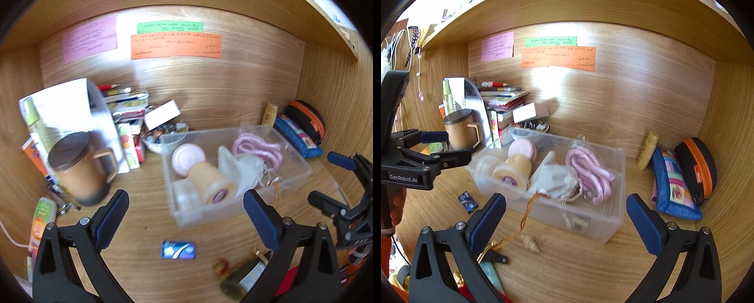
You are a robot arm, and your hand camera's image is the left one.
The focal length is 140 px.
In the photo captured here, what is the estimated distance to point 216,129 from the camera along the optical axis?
0.282m

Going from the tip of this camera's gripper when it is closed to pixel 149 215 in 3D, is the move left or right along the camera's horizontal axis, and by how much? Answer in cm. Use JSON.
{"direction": "left", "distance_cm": 6.2}

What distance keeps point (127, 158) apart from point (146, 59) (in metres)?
0.221

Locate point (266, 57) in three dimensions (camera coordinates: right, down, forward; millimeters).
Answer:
(223, -261, 294)

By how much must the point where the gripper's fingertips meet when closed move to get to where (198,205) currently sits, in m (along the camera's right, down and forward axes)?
(0.015, 0.035, 0.043)

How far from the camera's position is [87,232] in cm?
5.3

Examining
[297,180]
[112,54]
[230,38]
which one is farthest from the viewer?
[230,38]

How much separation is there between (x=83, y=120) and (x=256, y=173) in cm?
27.4

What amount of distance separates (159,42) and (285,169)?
0.393m

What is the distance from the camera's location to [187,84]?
1.049 ft

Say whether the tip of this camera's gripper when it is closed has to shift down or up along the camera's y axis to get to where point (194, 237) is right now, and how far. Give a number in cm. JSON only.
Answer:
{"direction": "down", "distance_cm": 9.7}

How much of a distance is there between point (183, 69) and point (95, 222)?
0.329 metres

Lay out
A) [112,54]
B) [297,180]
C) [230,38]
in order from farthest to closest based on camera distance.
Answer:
[230,38]
[112,54]
[297,180]

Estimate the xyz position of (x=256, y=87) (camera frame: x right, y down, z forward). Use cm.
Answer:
(20.1, -18.5, 35.1)

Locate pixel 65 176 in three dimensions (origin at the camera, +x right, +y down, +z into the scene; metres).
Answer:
(-0.183, 0.039, 0.156)

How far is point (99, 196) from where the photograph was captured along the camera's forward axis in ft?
0.708

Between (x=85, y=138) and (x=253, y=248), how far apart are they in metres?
0.317

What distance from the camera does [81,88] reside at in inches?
4.81

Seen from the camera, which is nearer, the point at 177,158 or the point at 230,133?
the point at 177,158

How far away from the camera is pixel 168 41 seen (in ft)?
0.795

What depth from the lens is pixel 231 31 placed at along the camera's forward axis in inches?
9.51

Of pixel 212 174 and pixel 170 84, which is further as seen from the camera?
pixel 170 84

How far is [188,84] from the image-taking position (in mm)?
320

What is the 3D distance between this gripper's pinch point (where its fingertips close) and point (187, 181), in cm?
6.8

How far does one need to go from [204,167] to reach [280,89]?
383 millimetres

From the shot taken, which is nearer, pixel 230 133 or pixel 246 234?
pixel 246 234

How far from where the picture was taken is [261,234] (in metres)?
0.072
